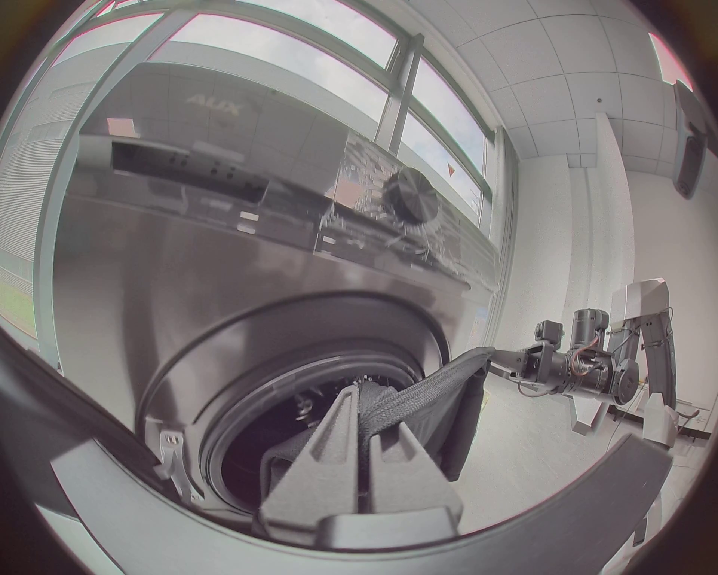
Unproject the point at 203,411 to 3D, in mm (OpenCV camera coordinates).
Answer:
(-127, 103, 116)

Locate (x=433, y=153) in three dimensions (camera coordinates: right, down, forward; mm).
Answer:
(539, -959, 1192)

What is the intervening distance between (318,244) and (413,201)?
9.4cm

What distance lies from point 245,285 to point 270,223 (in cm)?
4.5

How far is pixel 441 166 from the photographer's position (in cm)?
125.9

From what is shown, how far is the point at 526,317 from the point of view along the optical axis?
1644 millimetres

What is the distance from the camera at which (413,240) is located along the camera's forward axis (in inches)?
7.10

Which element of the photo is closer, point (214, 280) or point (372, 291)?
point (214, 280)

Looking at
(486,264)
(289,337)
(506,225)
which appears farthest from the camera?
(506,225)

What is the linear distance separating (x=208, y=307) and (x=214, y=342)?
2.6cm

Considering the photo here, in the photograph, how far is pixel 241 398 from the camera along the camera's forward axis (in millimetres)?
134

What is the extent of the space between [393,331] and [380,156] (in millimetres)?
175

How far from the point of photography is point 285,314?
0.14 meters

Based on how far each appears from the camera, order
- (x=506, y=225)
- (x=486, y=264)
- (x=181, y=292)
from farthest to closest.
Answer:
1. (x=506, y=225)
2. (x=486, y=264)
3. (x=181, y=292)

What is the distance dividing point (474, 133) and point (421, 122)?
1.01 metres

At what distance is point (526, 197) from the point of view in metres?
1.71

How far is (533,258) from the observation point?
1.64 metres

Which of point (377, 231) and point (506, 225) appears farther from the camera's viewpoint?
point (506, 225)

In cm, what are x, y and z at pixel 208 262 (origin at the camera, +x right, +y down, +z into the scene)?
(-9.6, -1.5, 10.5)

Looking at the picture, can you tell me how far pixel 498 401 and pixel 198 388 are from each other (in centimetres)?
200.5

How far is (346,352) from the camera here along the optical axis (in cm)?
18.5

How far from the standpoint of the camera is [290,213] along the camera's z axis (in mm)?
126

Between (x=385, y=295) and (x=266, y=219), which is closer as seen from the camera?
(x=266, y=219)
